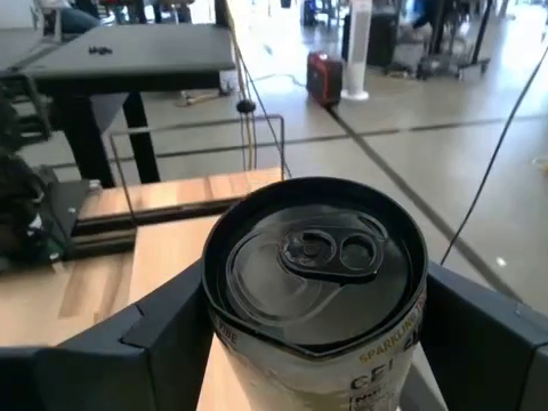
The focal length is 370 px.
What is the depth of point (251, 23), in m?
5.02
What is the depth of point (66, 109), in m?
0.84
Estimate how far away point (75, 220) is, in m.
0.55
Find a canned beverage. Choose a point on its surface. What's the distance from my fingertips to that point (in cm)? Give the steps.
Where the fingertips would meet: at (318, 270), depth ≈ 10.9 cm
Canned beverage: at (314, 280), depth ≈ 8.8 cm
Forward = object depth − fingertip depth = 8.8 − 10.9 = -2.1 cm
Right of the fingertips ≈ -0.3 cm
Down from the fingertips ≈ -0.1 cm
Straight-line distance = √(forward² + right² + down²) = √((-2.1)² + (-0.3)² + (-0.1)²) = 2.1 cm
